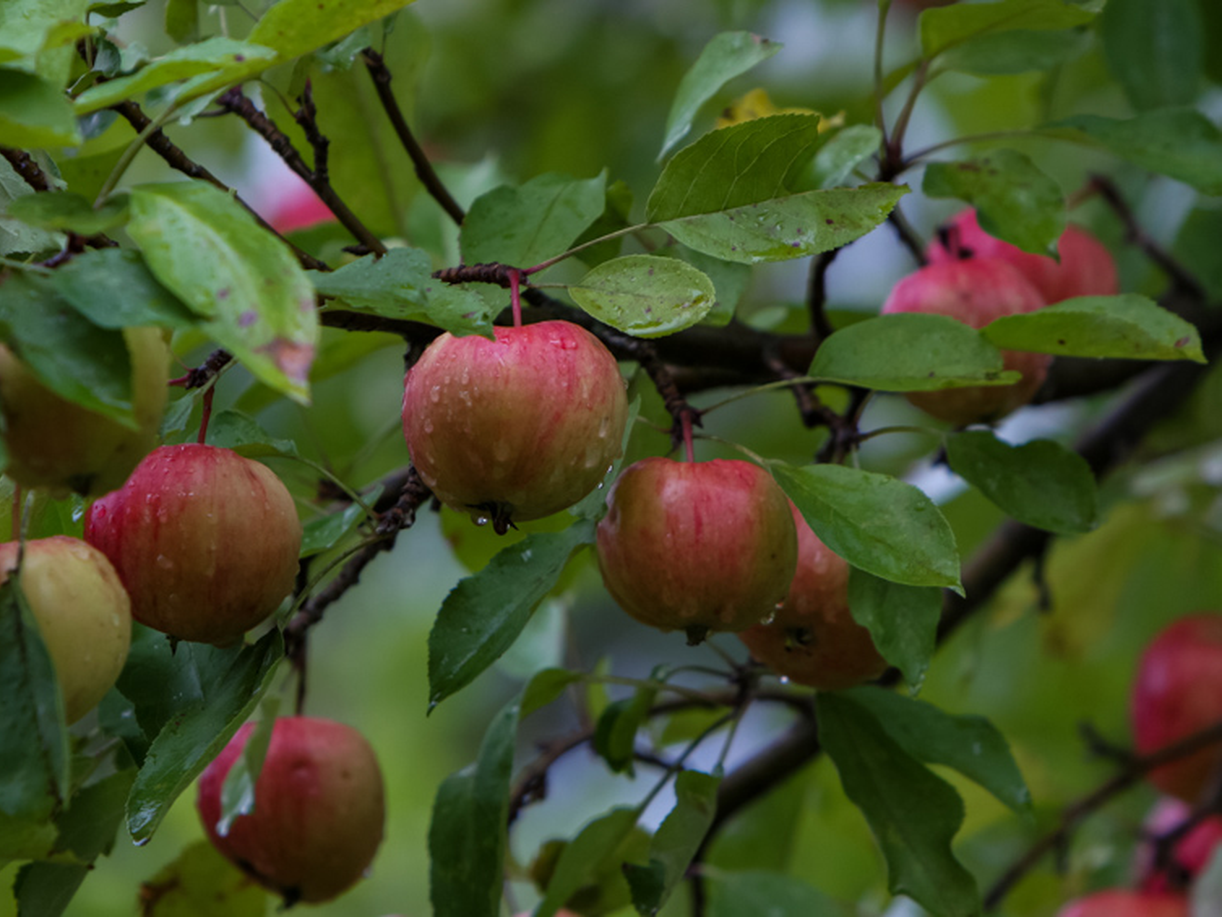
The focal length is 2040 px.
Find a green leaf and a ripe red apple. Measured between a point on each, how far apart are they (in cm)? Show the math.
Green leaf: at (787, 223), depth ≈ 56.5 cm
Ripe red apple: at (54, 604), depth ≈ 50.6 cm
Difference in the image plane ≈ 21.7 cm
Depth difference = 56.5 - 50.6 = 5.9 cm
Total distance = √(difference in the image plane² + depth difference²) = √(21.7² + 5.9²) = 22.5 cm
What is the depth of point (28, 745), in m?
0.492
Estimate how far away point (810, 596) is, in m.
0.627
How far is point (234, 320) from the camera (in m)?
0.460
